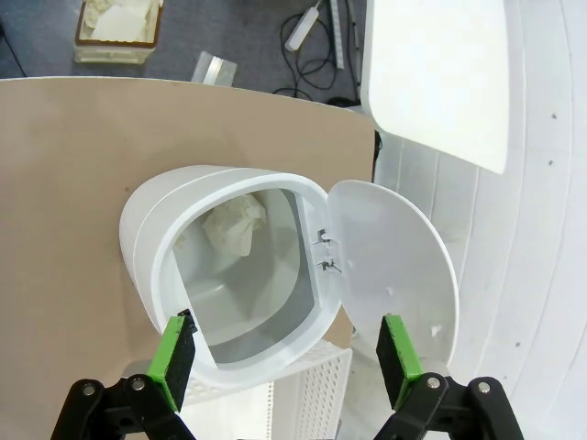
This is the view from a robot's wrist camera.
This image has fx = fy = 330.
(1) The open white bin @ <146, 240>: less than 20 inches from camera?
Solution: Yes.
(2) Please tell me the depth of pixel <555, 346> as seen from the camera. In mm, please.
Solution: 945
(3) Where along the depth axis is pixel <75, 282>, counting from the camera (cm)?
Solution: 24.5
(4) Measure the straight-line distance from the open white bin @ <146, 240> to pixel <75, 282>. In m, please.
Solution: 0.139
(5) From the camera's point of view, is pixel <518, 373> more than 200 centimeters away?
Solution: No.
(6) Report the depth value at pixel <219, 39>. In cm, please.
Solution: 110.0
